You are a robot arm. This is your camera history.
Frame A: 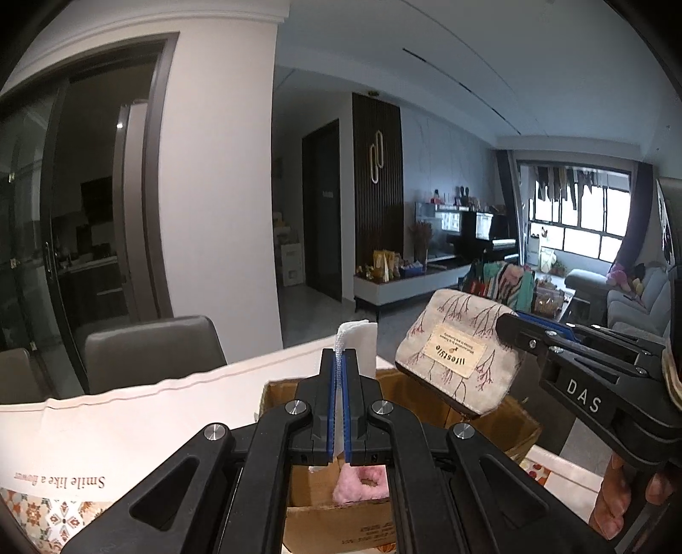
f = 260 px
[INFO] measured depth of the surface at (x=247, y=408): 0.41 m
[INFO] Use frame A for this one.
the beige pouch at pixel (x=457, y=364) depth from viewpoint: 0.17 m
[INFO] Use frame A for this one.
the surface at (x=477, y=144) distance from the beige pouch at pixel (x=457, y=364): 4.58 m
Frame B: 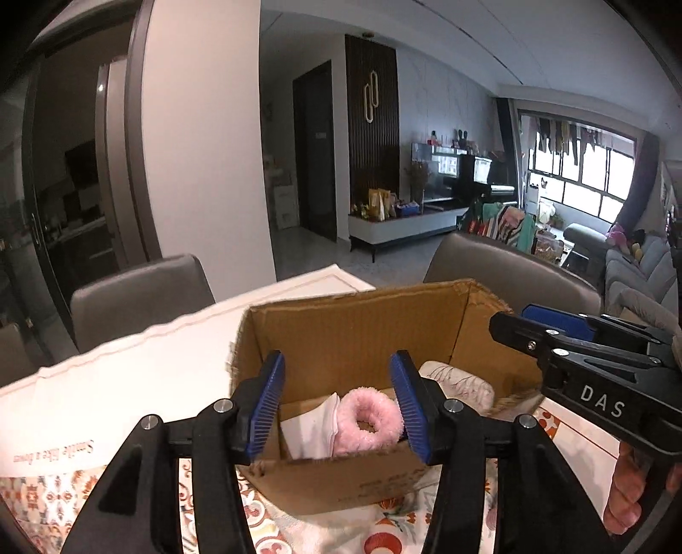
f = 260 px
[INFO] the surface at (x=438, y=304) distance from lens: 0.26 m
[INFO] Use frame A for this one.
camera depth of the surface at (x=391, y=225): 2.76 m
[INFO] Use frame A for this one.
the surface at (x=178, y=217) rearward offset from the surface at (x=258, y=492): 1.01 m
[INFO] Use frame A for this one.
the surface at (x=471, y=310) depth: 0.18 m
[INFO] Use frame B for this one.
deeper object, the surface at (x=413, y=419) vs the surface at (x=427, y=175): the surface at (x=427, y=175)
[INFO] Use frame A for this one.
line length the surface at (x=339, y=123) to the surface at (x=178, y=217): 2.14 m
